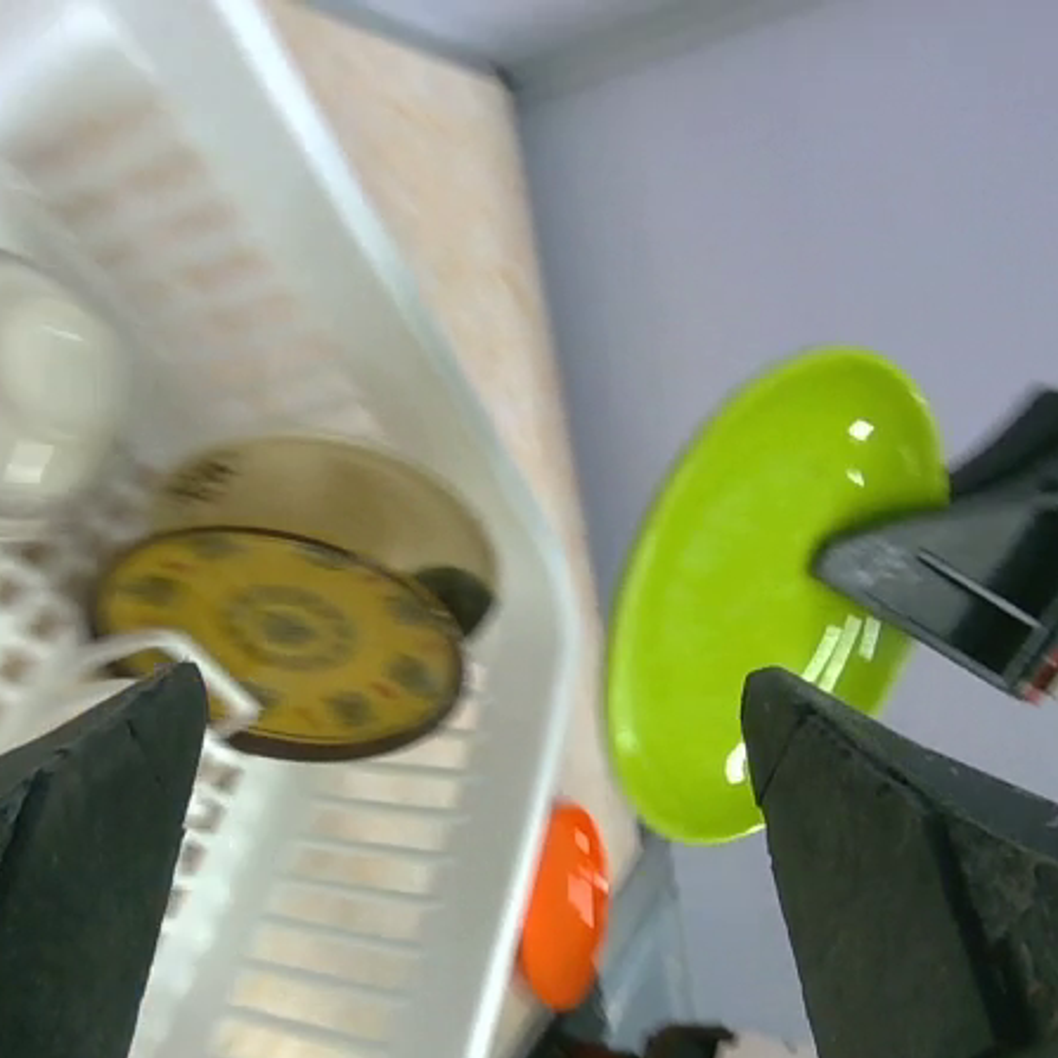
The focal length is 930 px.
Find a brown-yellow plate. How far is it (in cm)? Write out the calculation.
Position in the image: (344, 649)
Edges: (96, 600), (459, 690)
Size in pixels = √((459 − 96)² + (690 − 600)²) = 374 px
Real size ≈ 14.3 cm
Depth = focal length × real size / size in pixels = 930 × 14.3 / 374 = 35.6 cm
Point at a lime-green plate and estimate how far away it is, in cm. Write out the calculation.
Position in the image: (827, 443)
Edges: (695, 841), (847, 350)
Size in pixels = √((847 − 695)² + (841 − 350)²) = 514 px
Real size ≈ 14.4 cm
Depth = focal length × real size / size in pixels = 930 × 14.4 / 514 = 26.1 cm
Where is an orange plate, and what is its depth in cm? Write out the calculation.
Position in the image: (569, 893)
Edges: (547, 1004), (591, 817)
Size in pixels = √((591 − 547)² + (1004 − 817)²) = 192 px
Real size ≈ 14.6 cm
Depth = focal length × real size / size in pixels = 930 × 14.6 / 192 = 70.7 cm
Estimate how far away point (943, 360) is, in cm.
71.7
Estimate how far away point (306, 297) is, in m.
0.346
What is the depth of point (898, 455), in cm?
28.5
